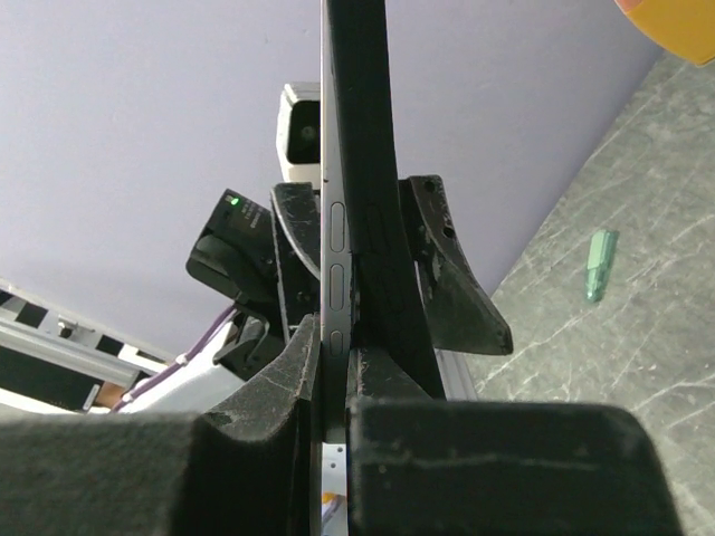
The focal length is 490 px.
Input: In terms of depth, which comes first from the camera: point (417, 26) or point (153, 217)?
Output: point (417, 26)
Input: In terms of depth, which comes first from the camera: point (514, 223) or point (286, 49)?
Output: point (286, 49)
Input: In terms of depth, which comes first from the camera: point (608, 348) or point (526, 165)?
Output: point (608, 348)
